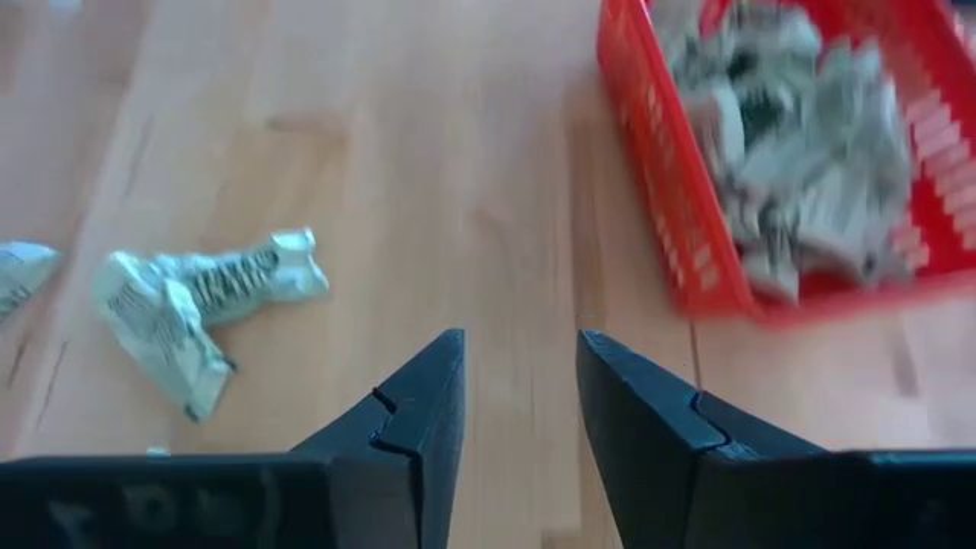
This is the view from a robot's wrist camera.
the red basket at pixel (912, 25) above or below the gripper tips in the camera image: above
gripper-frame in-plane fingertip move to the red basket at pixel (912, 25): right by 14.1 cm, up by 7.6 cm
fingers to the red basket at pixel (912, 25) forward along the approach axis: 9.9 cm
